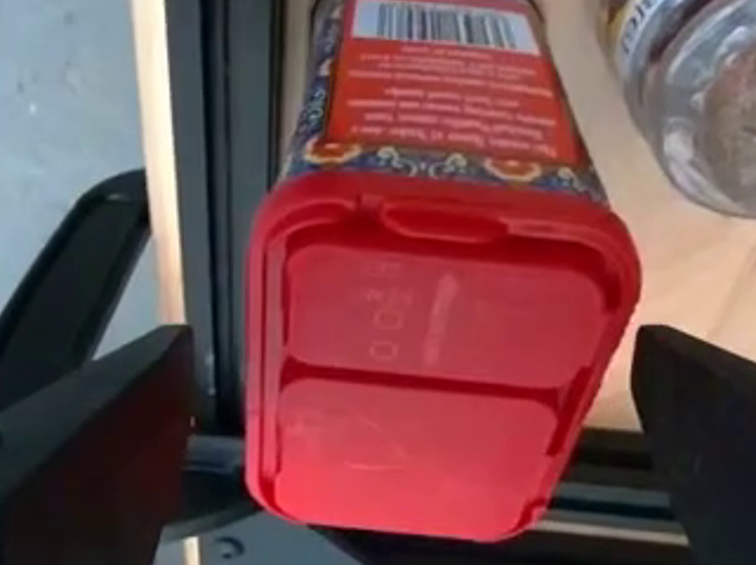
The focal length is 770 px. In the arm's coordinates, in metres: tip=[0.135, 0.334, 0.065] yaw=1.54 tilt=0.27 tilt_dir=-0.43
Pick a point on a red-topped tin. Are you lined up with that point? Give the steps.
Red-topped tin: pixel (436, 269)
Where the gripper would land: (425, 359)
Offset right in the picture: about 0.000 m
Offset up in the picture: about 0.027 m
Picture right, in the arm's axes = (cos(yaw), sin(yaw)) = (cos(1.54), sin(1.54)) = (0.031, 1.000)
Picture up, in the arm's axes = (-sin(yaw), cos(yaw)) = (-1.000, 0.031)
Move = offset right * picture right + offset up * picture up = 0.000 * (0.031, 1.000) + 0.027 * (-1.000, 0.031) = (-0.027, 0.001) m
Target = tip + move = (0.135, 0.334) + (-0.027, 0.001) = (0.108, 0.335) m
Length of the move = sqrt((-0.027)^2 + 0.001^2) = 0.027 m
Lined up (within 0.02 m)? 0.027 >= 0.02, so no
